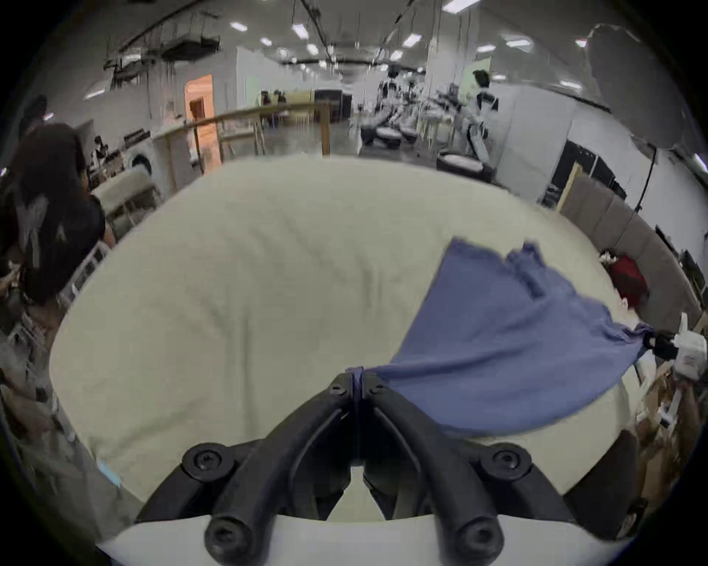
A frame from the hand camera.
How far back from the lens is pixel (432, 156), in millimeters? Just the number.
3139
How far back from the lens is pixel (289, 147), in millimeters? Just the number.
3045
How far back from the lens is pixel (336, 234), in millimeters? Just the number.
394
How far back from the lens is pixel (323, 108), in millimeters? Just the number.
1207
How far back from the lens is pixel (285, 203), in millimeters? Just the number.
483
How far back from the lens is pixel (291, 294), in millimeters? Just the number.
284
